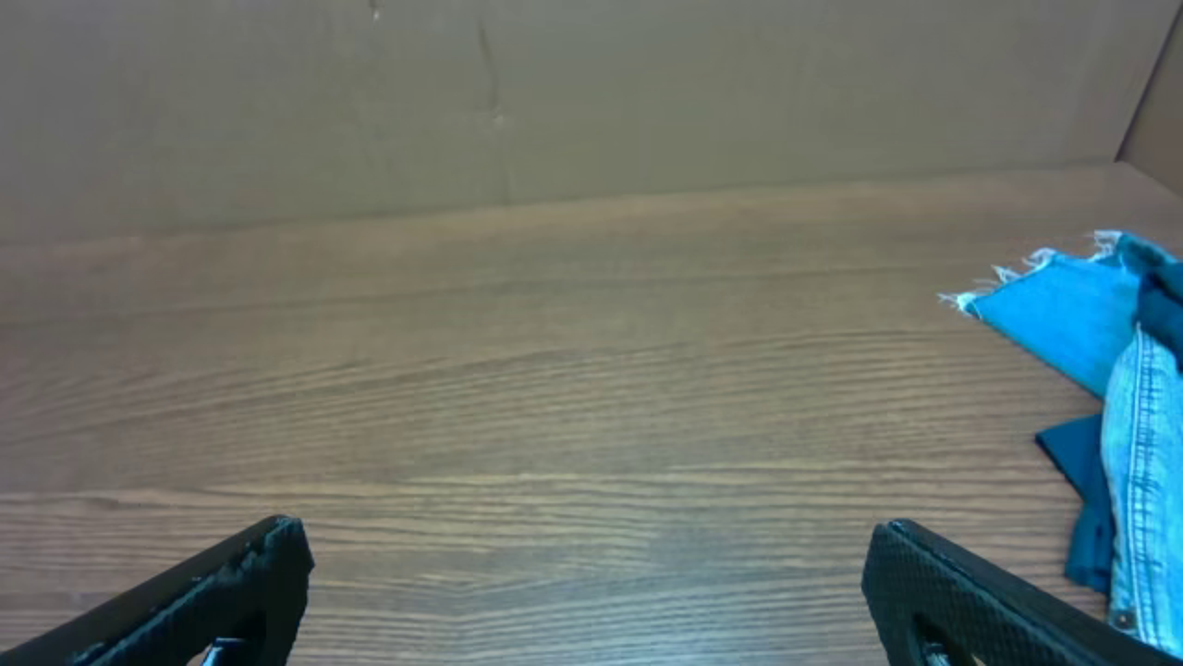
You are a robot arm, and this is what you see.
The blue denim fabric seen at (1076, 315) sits 45.4 centimeters from the camera.
